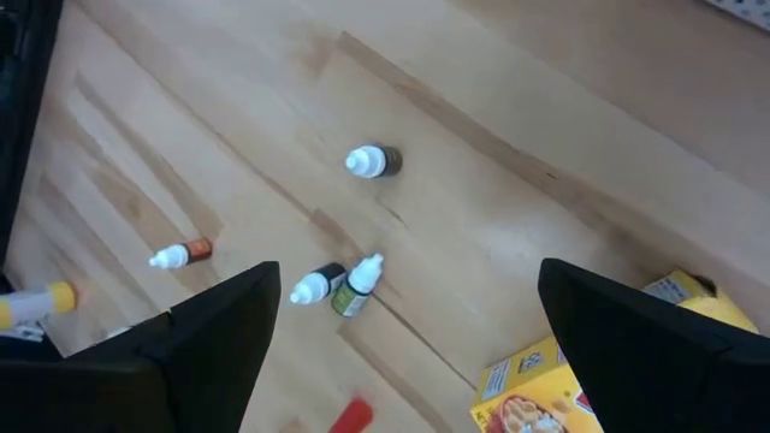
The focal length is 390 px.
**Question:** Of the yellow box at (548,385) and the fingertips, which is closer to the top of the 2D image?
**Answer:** The fingertips.

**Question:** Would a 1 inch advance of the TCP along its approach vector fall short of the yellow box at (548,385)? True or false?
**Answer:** True.

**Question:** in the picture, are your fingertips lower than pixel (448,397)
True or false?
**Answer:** False.

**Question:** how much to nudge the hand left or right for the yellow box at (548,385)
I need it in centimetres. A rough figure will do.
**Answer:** Right by 7 centimetres.

